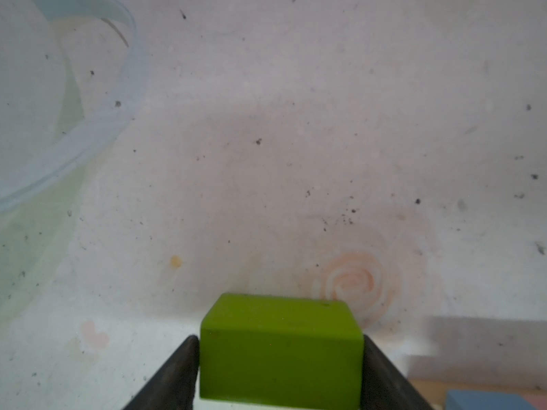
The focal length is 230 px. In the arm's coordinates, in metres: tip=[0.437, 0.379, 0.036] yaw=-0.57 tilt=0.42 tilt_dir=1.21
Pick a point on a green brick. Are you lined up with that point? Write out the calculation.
Green brick: at (281, 347)
Where the gripper would land: (273, 348)
Gap right in the picture ≈ 0.004 m
Gap up in the picture ≈ 0.006 m
Picture right, in the arm's axes = (cos(yaw), sin(yaw)) = (cos(-0.57), sin(-0.57)) = (0.842, -0.540)
Picture up, in the arm's axes = (-sin(yaw), cos(yaw)) = (0.540, 0.842)
Move = gap right × picture right + gap up × picture up = 0.004 × (0.842, -0.540) + 0.006 × (0.540, 0.842) = (0.007, 0.003) m
New position = tip + move = (0.437, 0.379) + (0.007, 0.003) = (0.444, 0.382) m
Length of the move = √(0.007² + 0.003²) = 0.008 m
Lined up (within 0.02 m)? 0.008 < 0.02, so yes
